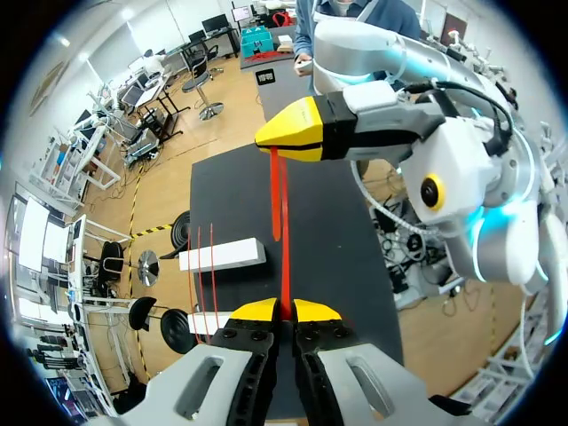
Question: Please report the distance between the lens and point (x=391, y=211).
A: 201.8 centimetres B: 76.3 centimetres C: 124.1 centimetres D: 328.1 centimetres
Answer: C

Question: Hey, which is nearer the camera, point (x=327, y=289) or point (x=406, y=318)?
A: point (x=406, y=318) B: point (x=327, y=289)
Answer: B

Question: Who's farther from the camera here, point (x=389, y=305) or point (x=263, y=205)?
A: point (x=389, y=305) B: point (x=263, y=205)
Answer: B

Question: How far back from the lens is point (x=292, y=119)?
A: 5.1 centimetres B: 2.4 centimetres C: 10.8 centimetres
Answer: C

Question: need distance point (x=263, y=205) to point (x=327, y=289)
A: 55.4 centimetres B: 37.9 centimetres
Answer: B

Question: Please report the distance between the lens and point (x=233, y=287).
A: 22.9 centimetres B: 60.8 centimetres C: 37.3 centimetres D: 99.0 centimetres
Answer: B

